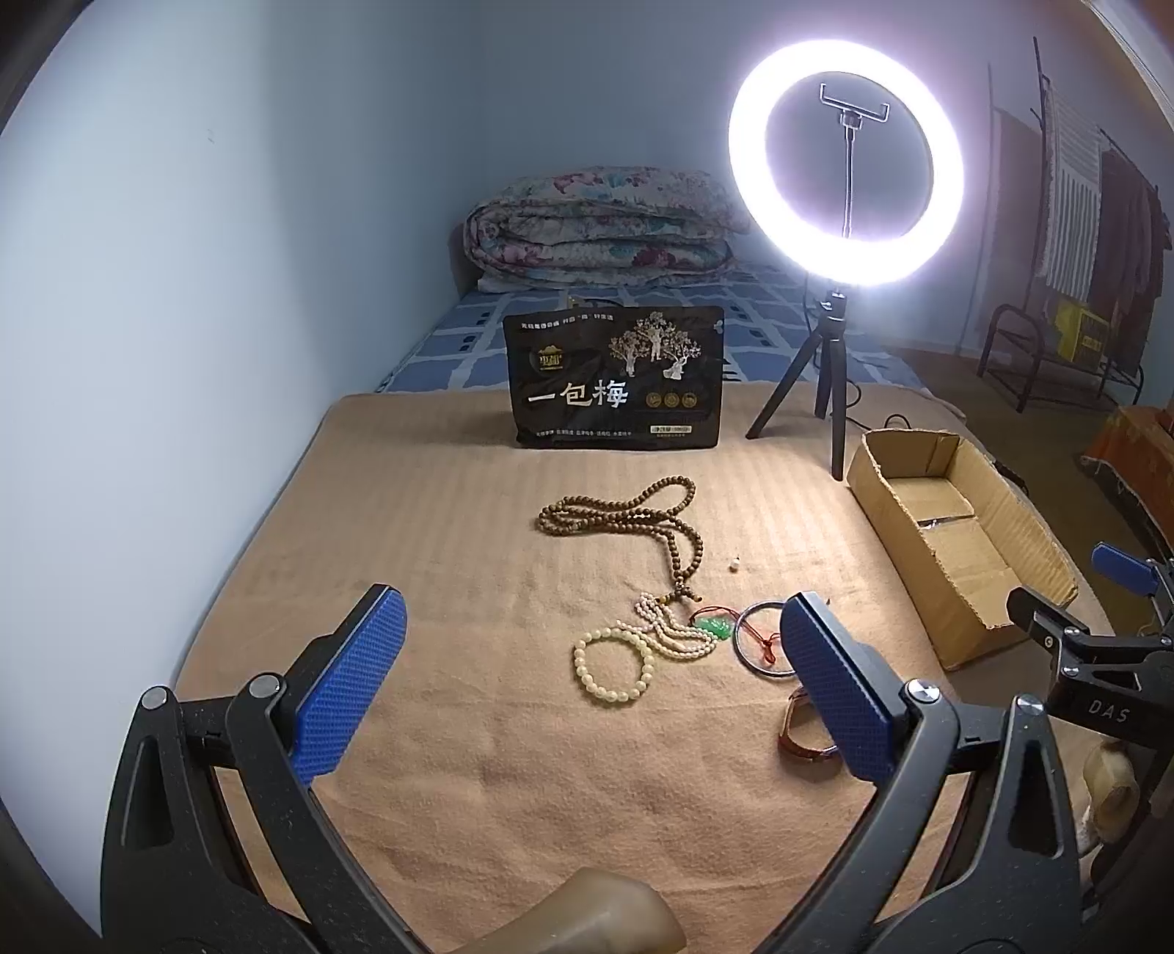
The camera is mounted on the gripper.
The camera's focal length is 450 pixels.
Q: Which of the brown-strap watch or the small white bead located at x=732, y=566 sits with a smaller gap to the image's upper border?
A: The small white bead
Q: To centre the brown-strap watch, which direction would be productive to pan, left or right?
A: Right
